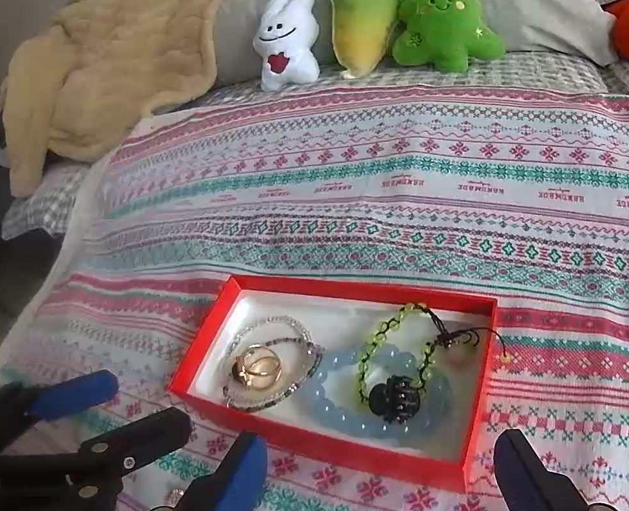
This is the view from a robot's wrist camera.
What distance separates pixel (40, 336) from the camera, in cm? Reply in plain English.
The distance between the lens and pixel (40, 336) is 41.8 centimeters.

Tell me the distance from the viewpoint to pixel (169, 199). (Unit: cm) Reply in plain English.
From where the picture was taken, pixel (169, 199) is about 51.9 centimeters away.

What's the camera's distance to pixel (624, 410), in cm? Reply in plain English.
Pixel (624, 410) sits 15.7 centimeters from the camera.

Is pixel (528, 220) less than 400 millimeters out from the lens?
yes

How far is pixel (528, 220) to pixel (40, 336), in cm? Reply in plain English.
distance from pixel (528, 220) to pixel (40, 336) is roughly 55.7 centimeters

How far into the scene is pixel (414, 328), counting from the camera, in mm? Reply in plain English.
Seen from the camera, pixel (414, 328) lies at a depth of 211 millimeters.

